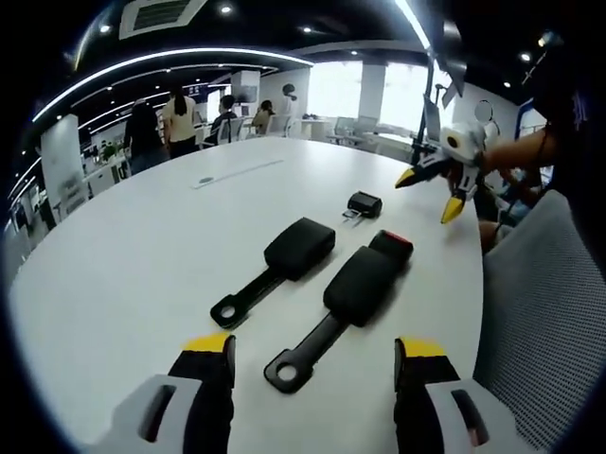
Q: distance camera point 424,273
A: 0.22 m.
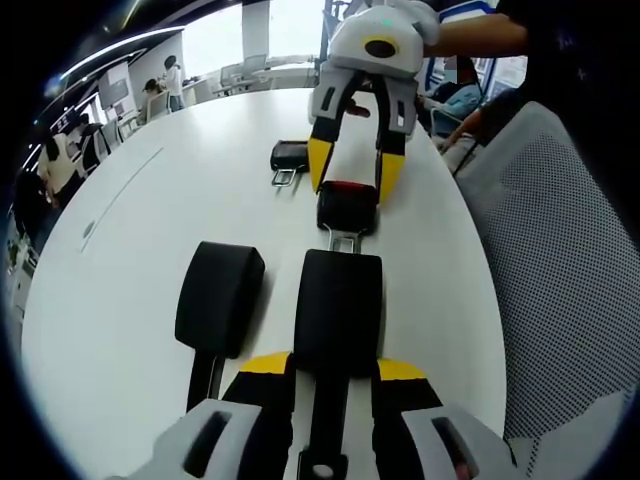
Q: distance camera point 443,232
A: 0.19 m.
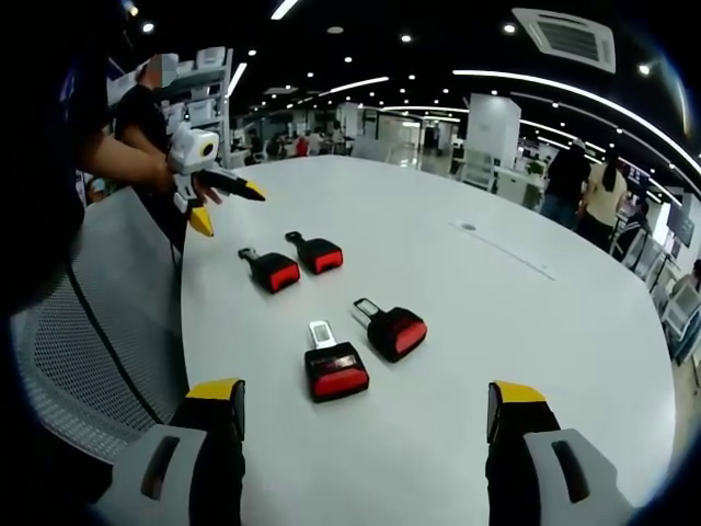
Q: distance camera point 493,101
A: 3.26 m.
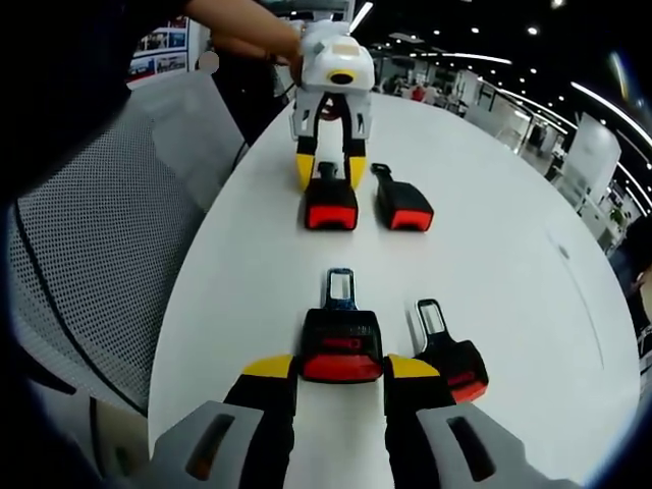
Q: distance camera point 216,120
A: 0.29 m.
